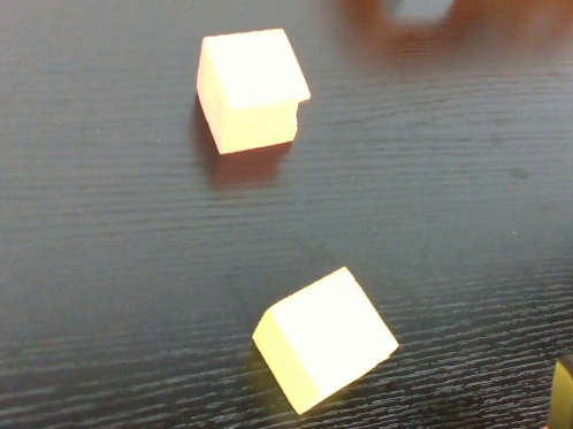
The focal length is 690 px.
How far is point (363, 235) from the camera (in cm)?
31.9
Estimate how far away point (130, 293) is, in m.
0.277
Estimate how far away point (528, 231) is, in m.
0.345
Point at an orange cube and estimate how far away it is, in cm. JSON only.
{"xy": [249, 89], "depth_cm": 29.3}
